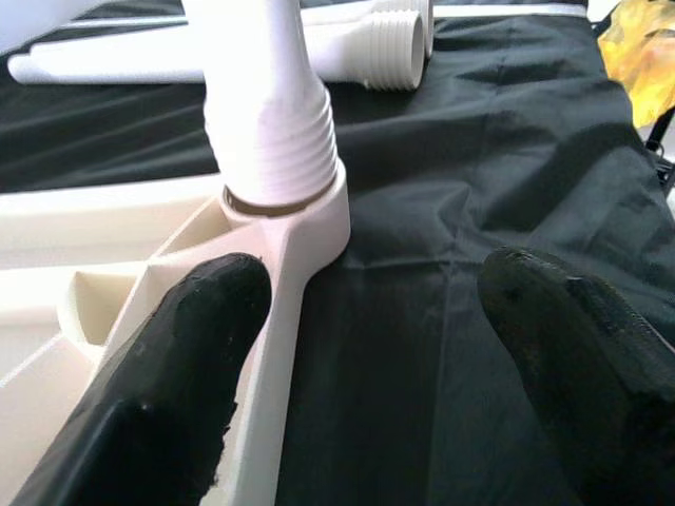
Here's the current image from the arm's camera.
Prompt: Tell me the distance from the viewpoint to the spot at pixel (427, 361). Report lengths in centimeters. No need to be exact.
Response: It's 17cm away.

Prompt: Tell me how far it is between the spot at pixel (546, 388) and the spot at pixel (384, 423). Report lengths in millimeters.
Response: I get 90mm.

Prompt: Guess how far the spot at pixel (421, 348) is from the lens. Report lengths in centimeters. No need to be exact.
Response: 17cm, roughly.

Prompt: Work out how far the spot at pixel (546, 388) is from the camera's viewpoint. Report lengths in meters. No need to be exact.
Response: 0.08m, roughly.

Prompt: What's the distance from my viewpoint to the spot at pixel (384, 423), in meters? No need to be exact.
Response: About 0.16m from the camera.

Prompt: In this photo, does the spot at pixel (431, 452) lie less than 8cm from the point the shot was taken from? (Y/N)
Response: N

